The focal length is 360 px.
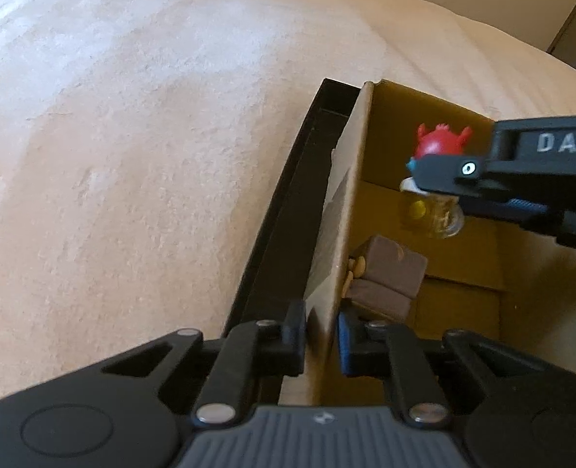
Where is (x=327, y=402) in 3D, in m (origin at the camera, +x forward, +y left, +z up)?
(0.176, -0.019, -0.089)

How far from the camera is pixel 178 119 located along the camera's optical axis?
0.279 meters

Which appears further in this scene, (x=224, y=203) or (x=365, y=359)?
(x=224, y=203)

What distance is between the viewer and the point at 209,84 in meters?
0.306

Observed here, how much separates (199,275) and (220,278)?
0.044ft

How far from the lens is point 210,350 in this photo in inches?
3.69

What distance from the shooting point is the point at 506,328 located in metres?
0.208

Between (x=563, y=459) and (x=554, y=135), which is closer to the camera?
(x=563, y=459)

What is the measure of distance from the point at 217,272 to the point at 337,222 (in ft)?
0.330

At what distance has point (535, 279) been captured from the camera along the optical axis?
0.192m

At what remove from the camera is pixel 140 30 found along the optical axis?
0.348 metres

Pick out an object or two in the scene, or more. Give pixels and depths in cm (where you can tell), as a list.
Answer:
- brown toy (388, 276): 18.2 cm
- cardboard box (455, 242)

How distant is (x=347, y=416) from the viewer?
6.0 centimetres

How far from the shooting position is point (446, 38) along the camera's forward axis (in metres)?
0.427

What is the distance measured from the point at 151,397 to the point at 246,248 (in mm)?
167

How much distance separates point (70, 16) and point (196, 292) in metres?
0.435

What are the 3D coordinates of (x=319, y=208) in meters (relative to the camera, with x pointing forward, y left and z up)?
(0.248, -0.021, 0.017)

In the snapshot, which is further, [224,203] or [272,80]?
[272,80]
